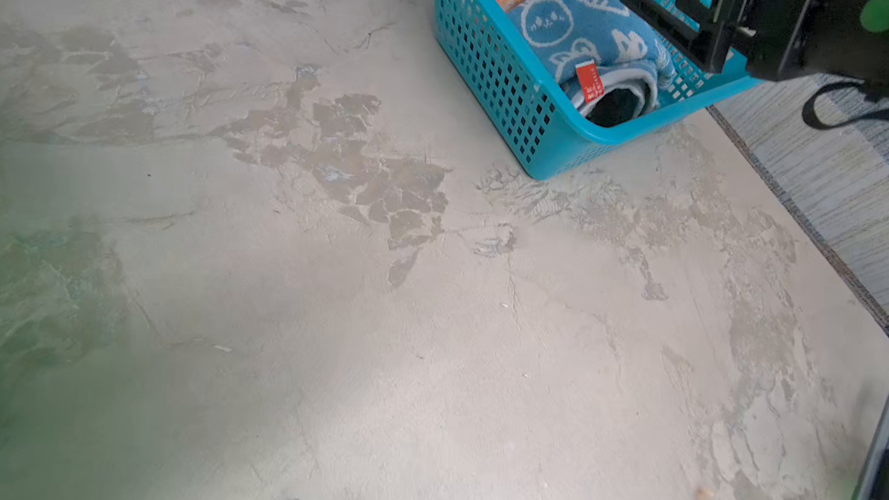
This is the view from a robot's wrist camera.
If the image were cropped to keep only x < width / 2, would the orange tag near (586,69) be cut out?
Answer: yes
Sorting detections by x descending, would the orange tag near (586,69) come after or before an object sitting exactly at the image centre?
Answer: before
